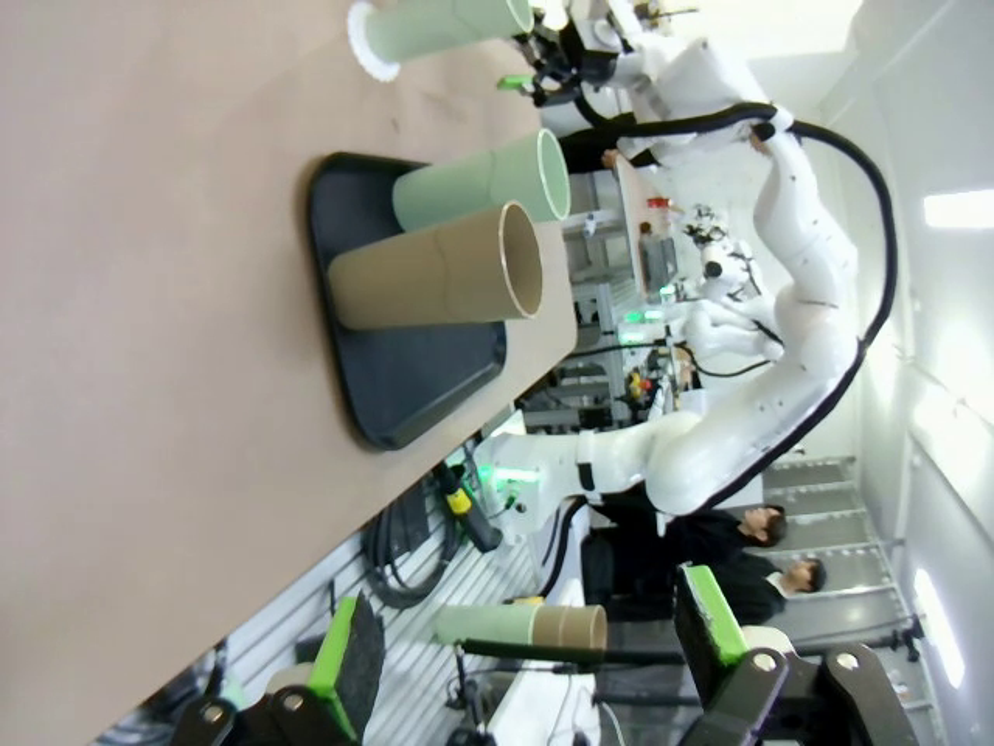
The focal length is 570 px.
| length of the tan cup at pixel column 468, row 271 | 16.6 centimetres |
| the tan cup at pixel column 468, row 271 width | 6.9 centimetres |
